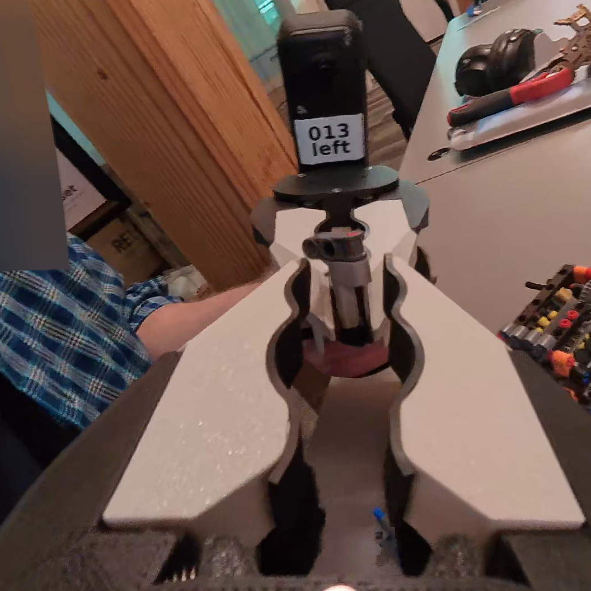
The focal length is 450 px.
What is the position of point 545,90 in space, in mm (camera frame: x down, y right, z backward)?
(-264, 326, -553)

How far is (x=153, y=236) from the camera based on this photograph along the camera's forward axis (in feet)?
10.00

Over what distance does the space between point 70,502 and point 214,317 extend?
358 mm

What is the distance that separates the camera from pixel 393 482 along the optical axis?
0.242ft

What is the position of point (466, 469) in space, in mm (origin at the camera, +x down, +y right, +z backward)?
(27, 27, -67)

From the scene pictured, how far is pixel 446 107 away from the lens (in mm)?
794

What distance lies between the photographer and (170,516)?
6.5 centimetres

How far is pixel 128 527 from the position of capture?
0.06 meters

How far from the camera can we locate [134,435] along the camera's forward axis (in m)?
0.08

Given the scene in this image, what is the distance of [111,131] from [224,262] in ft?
0.70

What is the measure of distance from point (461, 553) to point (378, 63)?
962mm

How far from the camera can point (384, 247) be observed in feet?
0.59

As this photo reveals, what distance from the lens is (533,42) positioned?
63.9 centimetres

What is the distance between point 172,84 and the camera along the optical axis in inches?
20.86

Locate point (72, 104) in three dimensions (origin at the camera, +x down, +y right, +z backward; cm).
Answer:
(-23.0, -26.4, -58.6)
